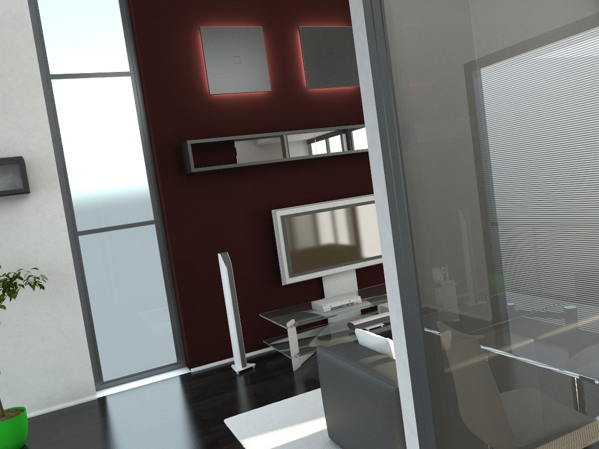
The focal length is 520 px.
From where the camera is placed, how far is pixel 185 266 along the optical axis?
5.22 m

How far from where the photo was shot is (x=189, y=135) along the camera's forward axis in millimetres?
5223

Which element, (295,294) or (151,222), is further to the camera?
(295,294)

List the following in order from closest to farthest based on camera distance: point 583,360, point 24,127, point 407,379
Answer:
point 583,360 < point 407,379 < point 24,127

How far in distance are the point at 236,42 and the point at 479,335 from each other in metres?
5.00

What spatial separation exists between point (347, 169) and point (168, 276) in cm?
232

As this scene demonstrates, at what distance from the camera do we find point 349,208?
5.78 metres

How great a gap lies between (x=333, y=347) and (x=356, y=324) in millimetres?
2029

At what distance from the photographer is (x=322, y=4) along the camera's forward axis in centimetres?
583

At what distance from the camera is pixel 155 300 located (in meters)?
5.31

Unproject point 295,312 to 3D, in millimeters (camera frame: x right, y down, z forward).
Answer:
(-45, 906, 5341)

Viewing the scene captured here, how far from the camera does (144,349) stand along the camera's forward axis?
527 centimetres

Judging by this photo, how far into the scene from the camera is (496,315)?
2.86ft

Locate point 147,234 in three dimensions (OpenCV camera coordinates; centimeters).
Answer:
(-155, 10, 527)

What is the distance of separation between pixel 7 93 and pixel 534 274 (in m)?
4.92

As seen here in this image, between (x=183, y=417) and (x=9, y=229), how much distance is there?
7.39 feet

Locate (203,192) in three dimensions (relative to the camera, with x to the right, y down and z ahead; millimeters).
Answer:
(-981, -325, 5287)

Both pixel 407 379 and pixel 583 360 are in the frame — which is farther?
pixel 407 379

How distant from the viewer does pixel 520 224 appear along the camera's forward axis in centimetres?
80

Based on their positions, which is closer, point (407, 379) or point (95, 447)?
point (407, 379)

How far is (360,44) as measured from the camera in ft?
3.60

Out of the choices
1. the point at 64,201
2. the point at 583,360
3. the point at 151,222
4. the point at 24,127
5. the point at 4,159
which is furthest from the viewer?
the point at 151,222

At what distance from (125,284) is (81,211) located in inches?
32.8
